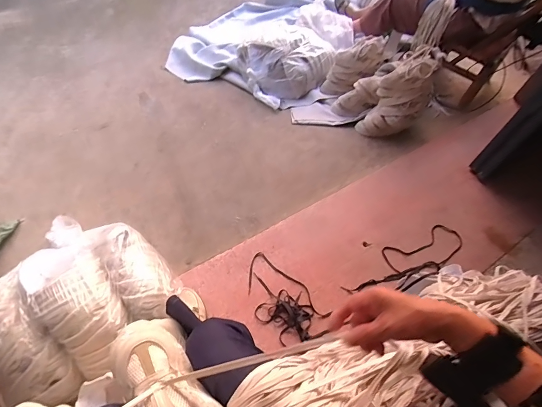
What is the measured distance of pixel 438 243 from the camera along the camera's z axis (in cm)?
124.0

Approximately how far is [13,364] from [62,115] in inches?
41.53

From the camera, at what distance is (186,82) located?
65.29 inches

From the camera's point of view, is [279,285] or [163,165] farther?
[163,165]

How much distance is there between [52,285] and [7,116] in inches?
40.85

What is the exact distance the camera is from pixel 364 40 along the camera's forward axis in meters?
1.614

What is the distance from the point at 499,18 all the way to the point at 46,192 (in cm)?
199.4

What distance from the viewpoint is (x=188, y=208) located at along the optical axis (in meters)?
1.132

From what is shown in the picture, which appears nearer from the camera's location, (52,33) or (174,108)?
(174,108)

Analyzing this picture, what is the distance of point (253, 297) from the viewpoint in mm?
988

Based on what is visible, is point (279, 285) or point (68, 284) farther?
point (279, 285)

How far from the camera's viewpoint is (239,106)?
1.568m

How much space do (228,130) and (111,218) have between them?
61.0 centimetres

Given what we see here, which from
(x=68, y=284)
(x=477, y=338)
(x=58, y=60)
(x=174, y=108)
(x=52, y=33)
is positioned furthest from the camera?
(x=52, y=33)

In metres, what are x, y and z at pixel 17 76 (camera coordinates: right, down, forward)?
(-1.206, -0.603, 1.546)

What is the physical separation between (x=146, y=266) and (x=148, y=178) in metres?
0.457

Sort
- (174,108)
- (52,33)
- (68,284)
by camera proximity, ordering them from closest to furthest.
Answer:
(68,284) → (174,108) → (52,33)

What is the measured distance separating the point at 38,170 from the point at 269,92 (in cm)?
103.6

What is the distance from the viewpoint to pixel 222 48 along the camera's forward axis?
68.94 inches

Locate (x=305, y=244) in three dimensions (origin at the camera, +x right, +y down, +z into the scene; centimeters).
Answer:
(11.0, 13.3, 111.3)

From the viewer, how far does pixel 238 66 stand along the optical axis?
1636 mm

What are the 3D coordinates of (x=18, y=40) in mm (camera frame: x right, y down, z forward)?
(-1333, -861, 1722)

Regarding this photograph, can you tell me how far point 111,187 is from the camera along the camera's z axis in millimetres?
1178
